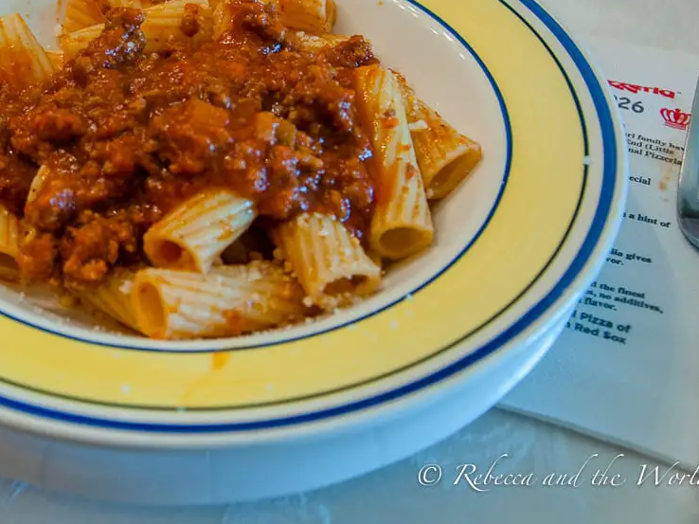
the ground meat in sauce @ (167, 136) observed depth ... 34.8 cm
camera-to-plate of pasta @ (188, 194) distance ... 34.3 cm
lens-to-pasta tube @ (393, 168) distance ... 34.9 cm
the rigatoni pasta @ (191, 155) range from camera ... 34.3 cm
